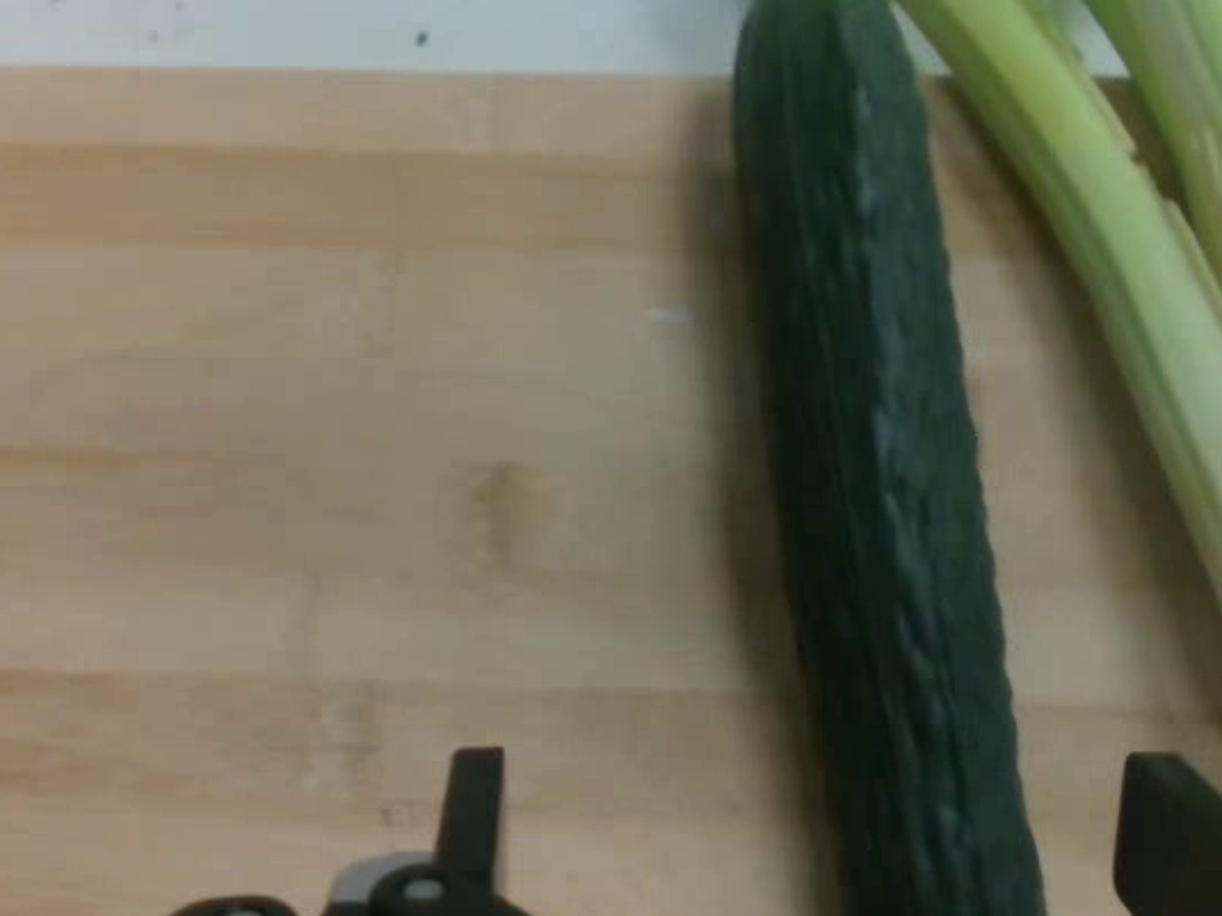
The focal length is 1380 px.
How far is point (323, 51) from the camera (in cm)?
32.3
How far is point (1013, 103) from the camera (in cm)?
28.7
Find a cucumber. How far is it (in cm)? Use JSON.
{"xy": [875, 448], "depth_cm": 24.9}
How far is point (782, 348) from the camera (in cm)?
26.4
